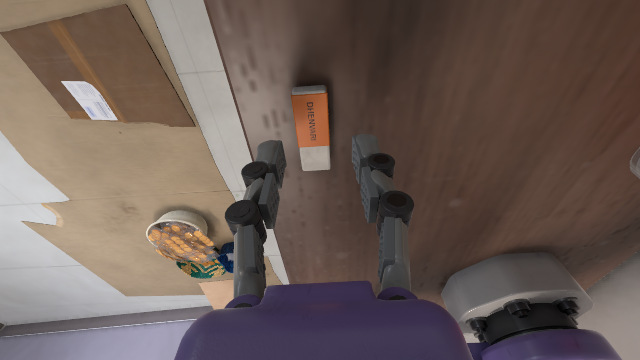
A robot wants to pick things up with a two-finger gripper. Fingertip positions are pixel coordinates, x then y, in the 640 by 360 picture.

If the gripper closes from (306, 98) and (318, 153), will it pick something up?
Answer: No

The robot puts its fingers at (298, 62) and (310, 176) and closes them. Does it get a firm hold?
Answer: Yes

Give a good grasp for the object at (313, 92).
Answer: [[282, 130], [344, 126]]

